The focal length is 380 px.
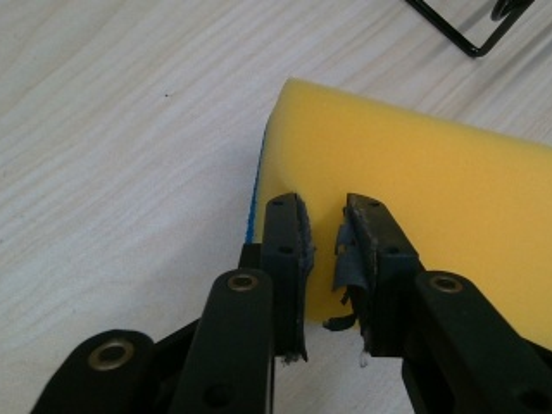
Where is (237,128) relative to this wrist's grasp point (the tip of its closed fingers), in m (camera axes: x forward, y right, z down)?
(0.048, -0.031, -0.041)

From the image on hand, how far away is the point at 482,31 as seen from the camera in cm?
17.7

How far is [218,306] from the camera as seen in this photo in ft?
0.216

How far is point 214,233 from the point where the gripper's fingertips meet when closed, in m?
0.053

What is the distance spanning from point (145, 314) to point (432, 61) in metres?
0.166

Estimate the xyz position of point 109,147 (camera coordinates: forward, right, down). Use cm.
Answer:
(15.8, -6.9, -2.5)

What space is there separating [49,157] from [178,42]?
7.5 centimetres

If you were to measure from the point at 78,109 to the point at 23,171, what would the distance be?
1.32 inches

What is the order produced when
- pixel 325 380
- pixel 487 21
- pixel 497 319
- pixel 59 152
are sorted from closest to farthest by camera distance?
1. pixel 497 319
2. pixel 325 380
3. pixel 59 152
4. pixel 487 21

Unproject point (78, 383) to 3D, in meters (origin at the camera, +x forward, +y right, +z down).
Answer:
(0.055, -0.028, 0.025)

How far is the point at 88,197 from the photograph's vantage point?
15.2cm

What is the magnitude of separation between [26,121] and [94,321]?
0.088 metres

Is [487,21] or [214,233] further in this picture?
[487,21]

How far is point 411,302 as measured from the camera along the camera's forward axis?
0.240ft

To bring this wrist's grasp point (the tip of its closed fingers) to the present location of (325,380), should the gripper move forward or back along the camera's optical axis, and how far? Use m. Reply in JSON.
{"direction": "forward", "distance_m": 0.023}

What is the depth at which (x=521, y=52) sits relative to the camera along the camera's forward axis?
0.175 meters

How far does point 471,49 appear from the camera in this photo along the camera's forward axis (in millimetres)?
171

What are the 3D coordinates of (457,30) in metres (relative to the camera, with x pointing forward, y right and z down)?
(0.176, 0.088, -0.086)

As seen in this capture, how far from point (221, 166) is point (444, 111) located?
0.336 feet

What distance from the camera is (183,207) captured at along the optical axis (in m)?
0.152

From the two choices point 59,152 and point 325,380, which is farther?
point 59,152

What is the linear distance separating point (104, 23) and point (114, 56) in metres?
0.018

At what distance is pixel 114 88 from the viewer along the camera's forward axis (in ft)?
0.540

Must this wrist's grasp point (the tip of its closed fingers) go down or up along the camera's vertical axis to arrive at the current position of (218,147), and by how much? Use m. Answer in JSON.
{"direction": "up", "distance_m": 0.033}

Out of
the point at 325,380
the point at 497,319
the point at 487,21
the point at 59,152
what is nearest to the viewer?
the point at 497,319

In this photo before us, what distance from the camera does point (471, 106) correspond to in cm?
16.7

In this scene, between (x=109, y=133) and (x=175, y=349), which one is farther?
(x=109, y=133)
